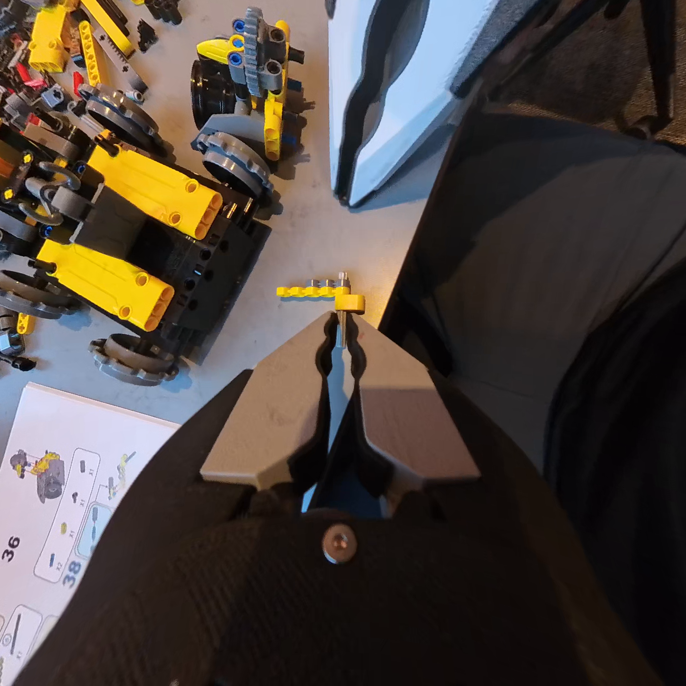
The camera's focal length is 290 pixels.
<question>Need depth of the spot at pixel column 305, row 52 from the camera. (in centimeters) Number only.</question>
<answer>17.3</answer>
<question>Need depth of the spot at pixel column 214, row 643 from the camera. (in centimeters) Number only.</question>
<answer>4.0</answer>
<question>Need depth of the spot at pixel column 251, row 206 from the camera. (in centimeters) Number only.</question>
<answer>14.6</answer>
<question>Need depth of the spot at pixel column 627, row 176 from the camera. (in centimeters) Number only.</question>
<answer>21.6</answer>
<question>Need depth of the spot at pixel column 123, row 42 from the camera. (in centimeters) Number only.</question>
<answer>18.6</answer>
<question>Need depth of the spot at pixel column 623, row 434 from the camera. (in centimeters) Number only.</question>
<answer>16.0</answer>
